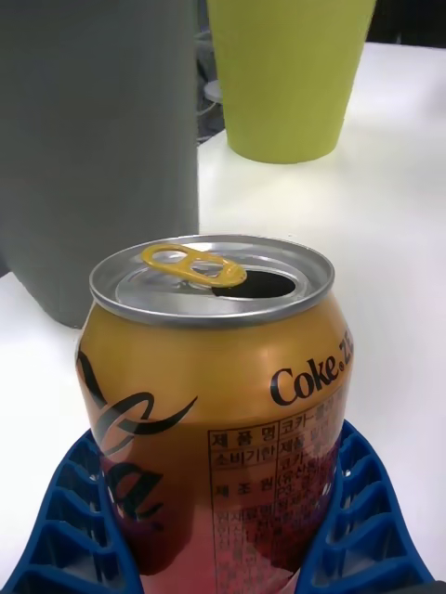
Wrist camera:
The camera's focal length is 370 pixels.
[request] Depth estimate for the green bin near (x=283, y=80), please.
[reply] about 40.3 centimetres
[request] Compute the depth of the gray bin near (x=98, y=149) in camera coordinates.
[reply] about 19.4 centimetres
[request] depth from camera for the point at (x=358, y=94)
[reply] about 63.2 centimetres
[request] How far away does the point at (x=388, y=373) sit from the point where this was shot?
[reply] about 26.9 centimetres
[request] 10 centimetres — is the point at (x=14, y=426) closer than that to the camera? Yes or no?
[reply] no
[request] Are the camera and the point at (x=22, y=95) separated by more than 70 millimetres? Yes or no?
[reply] yes
